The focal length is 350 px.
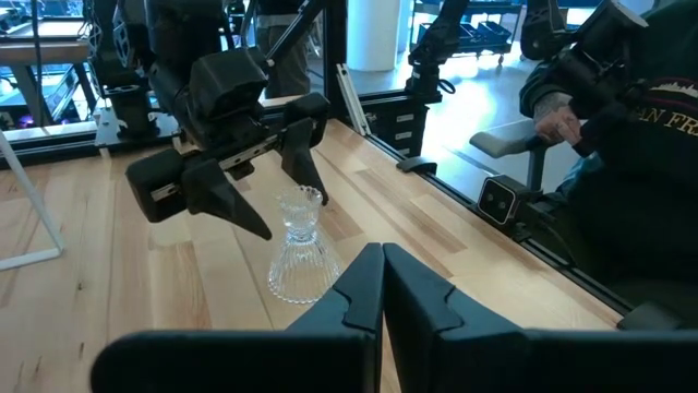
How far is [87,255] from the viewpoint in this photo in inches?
14.55

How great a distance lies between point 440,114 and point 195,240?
3.295 meters

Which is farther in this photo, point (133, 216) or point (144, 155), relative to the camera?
point (144, 155)

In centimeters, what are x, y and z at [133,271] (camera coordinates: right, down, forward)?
(-21.9, 7.1, 35.2)

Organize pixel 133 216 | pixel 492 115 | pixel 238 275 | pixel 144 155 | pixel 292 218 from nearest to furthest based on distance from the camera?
pixel 292 218
pixel 238 275
pixel 133 216
pixel 144 155
pixel 492 115

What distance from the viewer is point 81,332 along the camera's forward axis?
29.0 cm

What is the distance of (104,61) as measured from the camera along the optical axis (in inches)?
19.91

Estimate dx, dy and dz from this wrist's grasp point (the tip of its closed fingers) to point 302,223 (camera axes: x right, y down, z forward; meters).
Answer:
(-0.052, 0.000, 0.194)

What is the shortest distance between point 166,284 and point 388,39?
4.291 meters

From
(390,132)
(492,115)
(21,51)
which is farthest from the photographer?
(492,115)

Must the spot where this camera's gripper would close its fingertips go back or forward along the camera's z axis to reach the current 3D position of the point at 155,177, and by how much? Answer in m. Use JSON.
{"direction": "forward", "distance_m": 0.157}

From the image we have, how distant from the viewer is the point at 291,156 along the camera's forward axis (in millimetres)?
340

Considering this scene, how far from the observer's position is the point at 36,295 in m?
0.323

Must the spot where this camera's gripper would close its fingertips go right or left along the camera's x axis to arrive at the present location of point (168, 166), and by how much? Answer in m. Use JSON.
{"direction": "left", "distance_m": 0.154}

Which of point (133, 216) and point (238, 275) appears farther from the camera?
point (133, 216)

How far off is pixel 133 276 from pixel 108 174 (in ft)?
0.848

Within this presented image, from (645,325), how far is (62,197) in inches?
26.25

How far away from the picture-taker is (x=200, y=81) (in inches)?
10.46

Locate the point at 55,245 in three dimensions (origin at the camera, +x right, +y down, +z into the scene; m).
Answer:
(-0.326, 0.049, 0.383)

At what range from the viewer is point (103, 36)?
1.562ft

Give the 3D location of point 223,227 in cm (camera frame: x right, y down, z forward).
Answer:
(-15.2, 3.2, 41.7)

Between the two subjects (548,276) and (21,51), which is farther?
(21,51)

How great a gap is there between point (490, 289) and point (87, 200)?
0.507m

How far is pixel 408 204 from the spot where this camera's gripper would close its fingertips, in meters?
0.363

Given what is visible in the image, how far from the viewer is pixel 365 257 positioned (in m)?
0.093

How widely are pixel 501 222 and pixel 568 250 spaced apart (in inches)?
2.92

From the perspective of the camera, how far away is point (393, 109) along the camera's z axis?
80.4 centimetres
